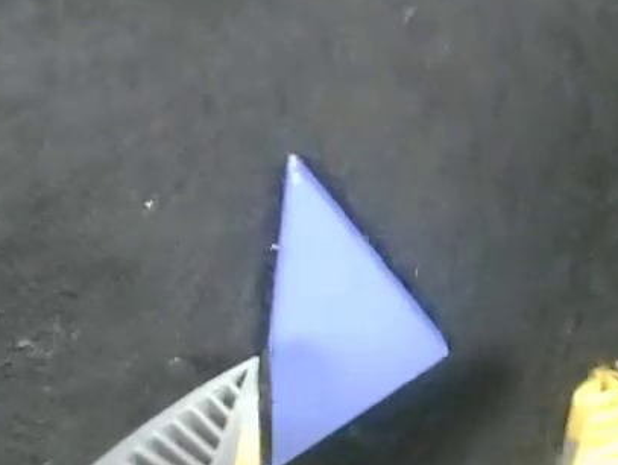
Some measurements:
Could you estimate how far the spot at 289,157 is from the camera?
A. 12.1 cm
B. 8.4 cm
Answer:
A
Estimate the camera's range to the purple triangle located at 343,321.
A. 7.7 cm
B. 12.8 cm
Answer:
B
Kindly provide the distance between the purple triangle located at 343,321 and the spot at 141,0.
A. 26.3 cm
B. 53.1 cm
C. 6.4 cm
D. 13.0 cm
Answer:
C
